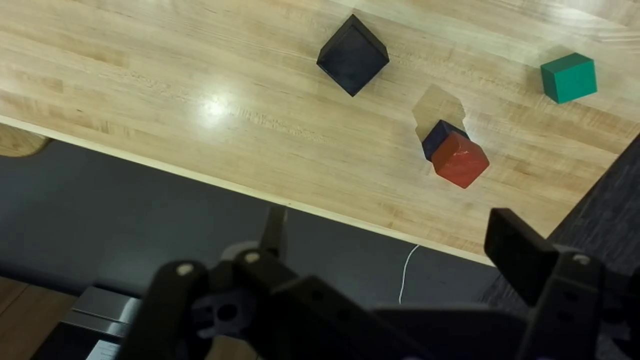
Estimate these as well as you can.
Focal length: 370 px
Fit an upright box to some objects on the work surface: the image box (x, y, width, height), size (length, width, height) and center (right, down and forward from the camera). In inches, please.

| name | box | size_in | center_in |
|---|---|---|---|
| green cube | [540, 53, 57, 51] | [2.1, 1.9, 1.9] | [12.7, -5.4, 19.1] |

